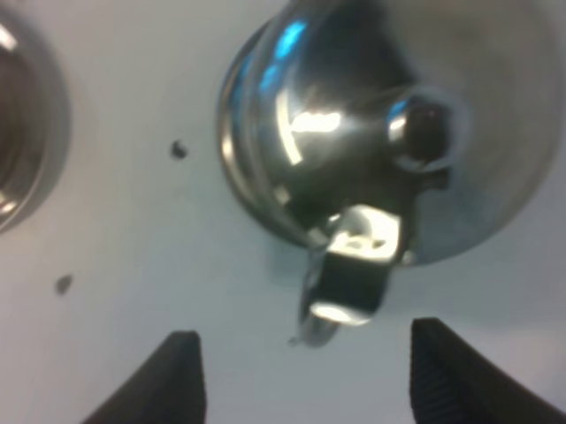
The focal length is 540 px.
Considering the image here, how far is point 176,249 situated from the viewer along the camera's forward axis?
225 millimetres

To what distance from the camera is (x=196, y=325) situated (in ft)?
0.757

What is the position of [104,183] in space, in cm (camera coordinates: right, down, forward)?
(-7.2, -1.2, 21.8)

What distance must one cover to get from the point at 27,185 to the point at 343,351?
14.8 centimetres

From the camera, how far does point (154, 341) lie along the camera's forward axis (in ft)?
0.753

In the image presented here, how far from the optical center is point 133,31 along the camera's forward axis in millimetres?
210

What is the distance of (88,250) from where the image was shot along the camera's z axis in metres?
0.221

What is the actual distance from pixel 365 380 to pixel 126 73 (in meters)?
0.166

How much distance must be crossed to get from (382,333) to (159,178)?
0.118 meters

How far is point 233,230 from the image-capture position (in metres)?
0.226

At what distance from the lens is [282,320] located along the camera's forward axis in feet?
0.770

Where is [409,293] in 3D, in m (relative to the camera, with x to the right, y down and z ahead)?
(0.056, 0.036, 0.240)

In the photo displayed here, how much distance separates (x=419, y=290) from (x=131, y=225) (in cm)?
12.7

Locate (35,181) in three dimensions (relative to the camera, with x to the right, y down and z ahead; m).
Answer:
(-0.098, -0.012, 0.213)

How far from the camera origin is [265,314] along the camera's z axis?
234 millimetres

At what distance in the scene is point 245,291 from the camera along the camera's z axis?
0.758 feet

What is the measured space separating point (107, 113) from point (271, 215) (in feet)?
0.250

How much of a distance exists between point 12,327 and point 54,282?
0.083 ft
